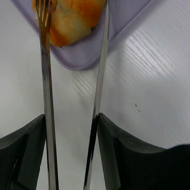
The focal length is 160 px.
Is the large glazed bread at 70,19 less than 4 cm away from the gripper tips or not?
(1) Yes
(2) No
(2) No
